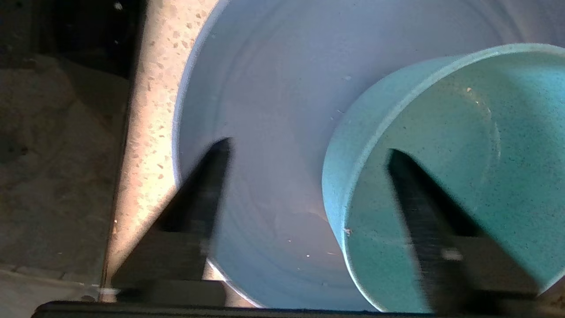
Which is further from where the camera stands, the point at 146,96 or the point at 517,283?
the point at 146,96

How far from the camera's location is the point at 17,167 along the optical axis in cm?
12.3

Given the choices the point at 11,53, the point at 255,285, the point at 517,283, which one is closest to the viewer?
the point at 517,283

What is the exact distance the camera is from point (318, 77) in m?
0.138

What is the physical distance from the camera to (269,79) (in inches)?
5.27

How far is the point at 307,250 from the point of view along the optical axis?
15.9cm

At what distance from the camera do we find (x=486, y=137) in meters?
0.156

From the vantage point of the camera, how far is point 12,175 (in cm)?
12.4

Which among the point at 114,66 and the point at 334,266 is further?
the point at 334,266

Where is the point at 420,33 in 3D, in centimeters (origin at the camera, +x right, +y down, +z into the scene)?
(6.8, -6.5, 14.2)

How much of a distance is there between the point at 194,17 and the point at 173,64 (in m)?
0.022

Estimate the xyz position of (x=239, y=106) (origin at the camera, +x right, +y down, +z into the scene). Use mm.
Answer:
(-21, -27, 134)

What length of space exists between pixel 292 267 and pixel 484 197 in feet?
0.363

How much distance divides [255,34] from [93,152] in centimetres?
8.8

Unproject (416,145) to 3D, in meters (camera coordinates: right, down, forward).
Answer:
(0.071, -0.010, 0.156)

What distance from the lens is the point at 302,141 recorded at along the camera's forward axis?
0.145 meters

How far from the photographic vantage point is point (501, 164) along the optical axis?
15.4 centimetres

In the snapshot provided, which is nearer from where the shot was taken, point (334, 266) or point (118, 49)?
point (118, 49)

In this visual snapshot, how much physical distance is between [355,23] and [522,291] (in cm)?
11.9

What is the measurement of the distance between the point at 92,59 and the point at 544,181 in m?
0.212

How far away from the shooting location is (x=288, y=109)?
140mm

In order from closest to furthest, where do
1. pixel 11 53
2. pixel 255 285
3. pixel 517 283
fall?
pixel 517 283, pixel 11 53, pixel 255 285

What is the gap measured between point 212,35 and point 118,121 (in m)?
0.055
